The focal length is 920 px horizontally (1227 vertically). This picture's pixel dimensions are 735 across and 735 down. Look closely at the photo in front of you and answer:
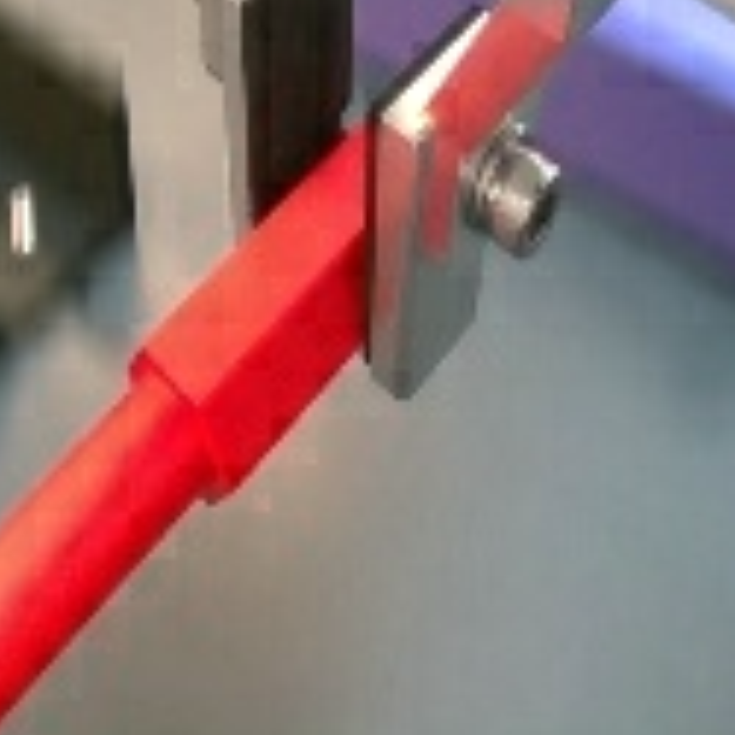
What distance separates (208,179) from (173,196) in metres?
0.02

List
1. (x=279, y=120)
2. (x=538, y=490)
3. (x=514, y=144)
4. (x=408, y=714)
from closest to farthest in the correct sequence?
(x=514, y=144), (x=279, y=120), (x=408, y=714), (x=538, y=490)

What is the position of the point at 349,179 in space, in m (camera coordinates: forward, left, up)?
(0.142, 0.003, 0.021)

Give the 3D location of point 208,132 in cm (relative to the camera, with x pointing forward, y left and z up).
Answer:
(37.2, 6.4, 7.1)

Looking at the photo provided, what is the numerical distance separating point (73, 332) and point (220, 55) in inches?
7.18

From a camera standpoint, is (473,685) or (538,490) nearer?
(473,685)

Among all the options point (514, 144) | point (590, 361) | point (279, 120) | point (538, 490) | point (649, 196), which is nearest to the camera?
point (514, 144)

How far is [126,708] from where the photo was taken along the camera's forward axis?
9.18 inches

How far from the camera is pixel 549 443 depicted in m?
0.30

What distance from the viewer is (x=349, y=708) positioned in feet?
0.79

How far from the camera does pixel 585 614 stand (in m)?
0.27

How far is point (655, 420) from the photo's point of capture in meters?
0.31

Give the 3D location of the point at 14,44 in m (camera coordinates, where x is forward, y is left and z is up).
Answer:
(0.313, 0.121, 0.083)

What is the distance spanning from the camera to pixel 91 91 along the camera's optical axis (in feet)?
0.98

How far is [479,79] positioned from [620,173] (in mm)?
249

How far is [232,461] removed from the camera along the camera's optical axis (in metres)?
0.13

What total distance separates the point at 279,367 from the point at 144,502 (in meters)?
0.03

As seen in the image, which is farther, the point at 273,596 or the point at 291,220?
the point at 273,596

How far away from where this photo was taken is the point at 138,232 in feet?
1.10

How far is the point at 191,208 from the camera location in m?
0.34

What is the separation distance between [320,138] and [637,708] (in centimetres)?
16.0

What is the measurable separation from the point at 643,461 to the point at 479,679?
8.6 cm

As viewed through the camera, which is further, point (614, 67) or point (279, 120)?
point (614, 67)
